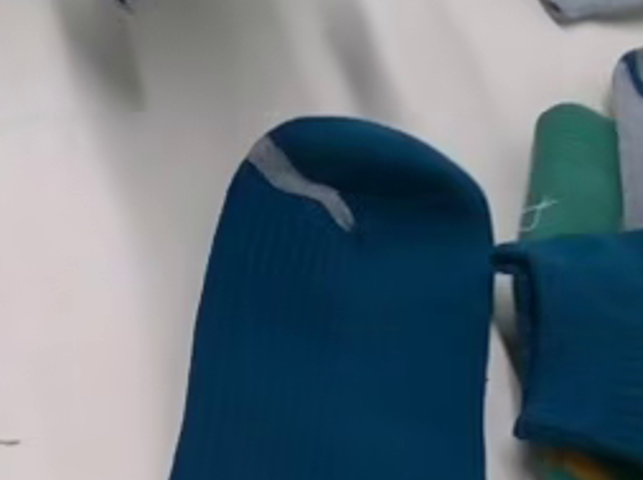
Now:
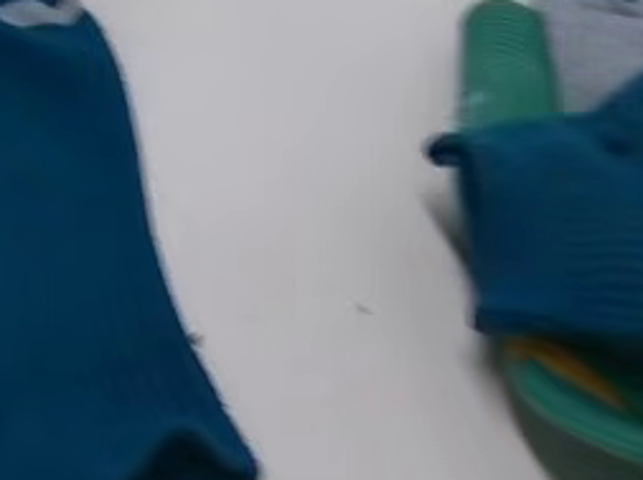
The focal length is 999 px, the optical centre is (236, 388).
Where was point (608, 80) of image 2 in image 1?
out of view
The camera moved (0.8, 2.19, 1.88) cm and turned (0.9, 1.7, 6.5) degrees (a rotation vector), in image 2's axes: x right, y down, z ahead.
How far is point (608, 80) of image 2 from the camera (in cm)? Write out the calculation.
Same point in image 1: out of view, so can't triangulate
Estimated depth ~ 28.6 cm
